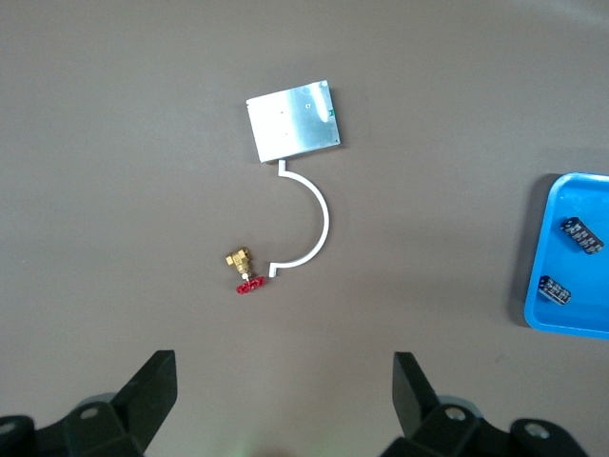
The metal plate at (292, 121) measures 12.9 cm across.
